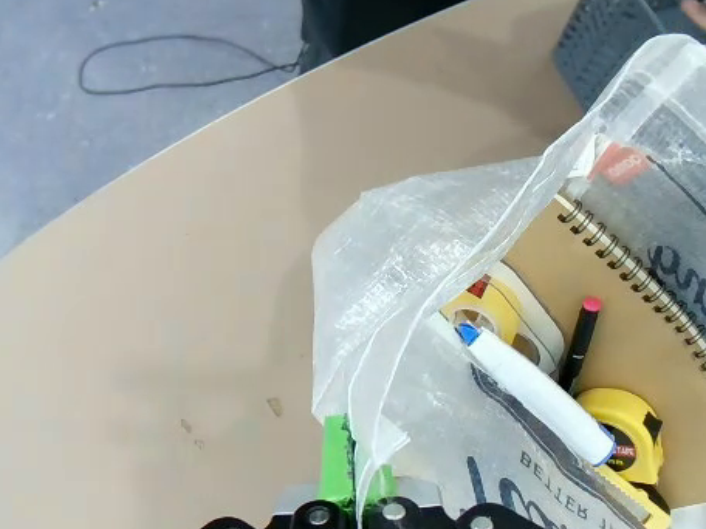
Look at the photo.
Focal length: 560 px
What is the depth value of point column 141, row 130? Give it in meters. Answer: 1.33
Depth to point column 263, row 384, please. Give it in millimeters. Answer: 350
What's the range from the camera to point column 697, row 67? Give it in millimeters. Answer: 153
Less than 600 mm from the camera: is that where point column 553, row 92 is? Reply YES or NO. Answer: YES
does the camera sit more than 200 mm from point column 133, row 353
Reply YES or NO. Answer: YES
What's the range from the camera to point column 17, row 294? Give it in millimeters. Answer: 352
